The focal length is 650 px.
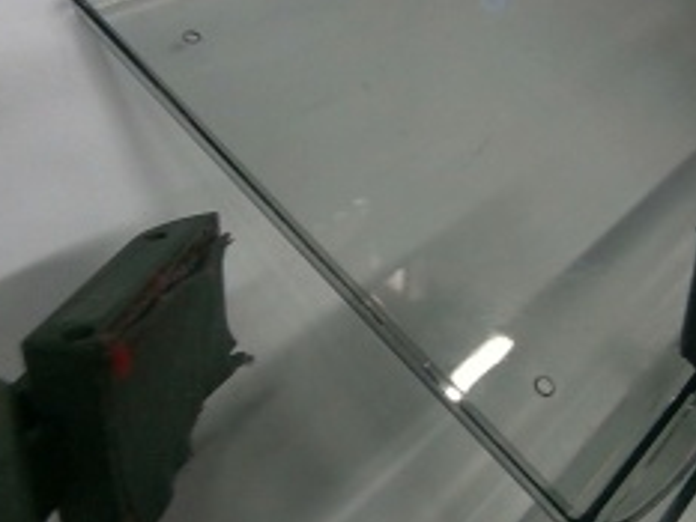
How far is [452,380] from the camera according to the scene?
13.0 centimetres

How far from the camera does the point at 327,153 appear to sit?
0.444ft

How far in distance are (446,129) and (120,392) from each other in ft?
0.338

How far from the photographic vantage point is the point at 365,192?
136mm

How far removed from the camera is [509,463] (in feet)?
0.423

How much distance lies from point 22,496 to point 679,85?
7.57 inches

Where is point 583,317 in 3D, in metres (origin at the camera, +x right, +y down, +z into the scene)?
(0.054, 0.013, 0.145)

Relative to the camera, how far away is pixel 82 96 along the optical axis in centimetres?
12.1

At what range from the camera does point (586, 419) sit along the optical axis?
0.450 feet

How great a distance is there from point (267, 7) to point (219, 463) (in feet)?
0.309

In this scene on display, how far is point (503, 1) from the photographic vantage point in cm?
16.7

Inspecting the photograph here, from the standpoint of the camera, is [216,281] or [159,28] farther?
[159,28]

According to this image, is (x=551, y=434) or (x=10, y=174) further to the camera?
(x=551, y=434)

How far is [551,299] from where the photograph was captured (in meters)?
0.144

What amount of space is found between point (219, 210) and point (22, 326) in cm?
3.8

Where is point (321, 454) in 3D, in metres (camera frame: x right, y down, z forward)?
(-0.005, 0.034, 0.117)

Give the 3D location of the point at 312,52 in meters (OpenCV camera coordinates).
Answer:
(-0.008, -0.046, 0.142)

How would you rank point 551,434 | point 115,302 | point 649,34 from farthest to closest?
point 649,34 > point 551,434 > point 115,302

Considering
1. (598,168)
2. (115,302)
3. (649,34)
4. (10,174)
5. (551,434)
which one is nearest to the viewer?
(115,302)

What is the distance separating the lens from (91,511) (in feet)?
0.225

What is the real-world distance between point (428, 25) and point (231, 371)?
9.6 cm
